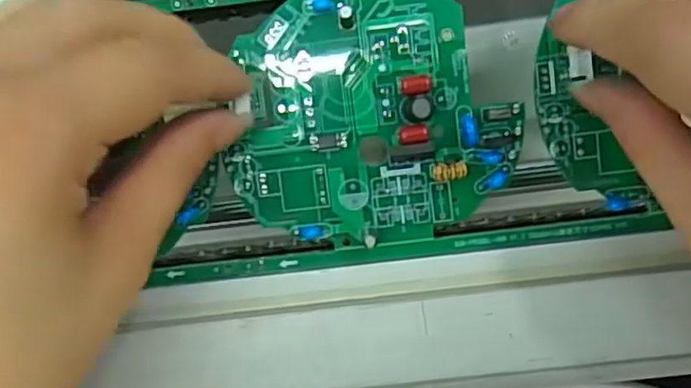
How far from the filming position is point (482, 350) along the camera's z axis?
20.5cm

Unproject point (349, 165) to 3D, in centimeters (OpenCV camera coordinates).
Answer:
(0.1, -0.9, 21.1)

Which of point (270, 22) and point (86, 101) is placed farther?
point (270, 22)

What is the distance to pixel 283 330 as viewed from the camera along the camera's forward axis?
20.7cm

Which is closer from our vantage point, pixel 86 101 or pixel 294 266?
pixel 86 101

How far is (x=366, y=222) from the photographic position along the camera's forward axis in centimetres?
21.3

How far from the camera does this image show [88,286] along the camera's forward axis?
0.142m

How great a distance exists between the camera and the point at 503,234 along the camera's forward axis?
0.212 metres

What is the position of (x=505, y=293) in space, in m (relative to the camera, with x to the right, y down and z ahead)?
(0.051, 0.032, 0.202)

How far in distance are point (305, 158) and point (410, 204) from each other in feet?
0.126

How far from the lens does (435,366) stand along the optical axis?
20.6 centimetres

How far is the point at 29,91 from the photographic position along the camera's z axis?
0.124m

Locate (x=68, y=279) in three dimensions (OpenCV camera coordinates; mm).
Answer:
(-59, 18, 136)

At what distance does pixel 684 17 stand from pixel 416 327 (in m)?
0.118

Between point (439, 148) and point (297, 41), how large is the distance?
0.058 metres

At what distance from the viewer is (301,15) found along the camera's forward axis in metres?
0.204

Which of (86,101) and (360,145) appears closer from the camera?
(86,101)

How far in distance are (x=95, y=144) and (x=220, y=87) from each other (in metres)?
0.047

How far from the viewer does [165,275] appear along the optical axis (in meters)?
0.218

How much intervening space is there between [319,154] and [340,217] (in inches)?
0.88
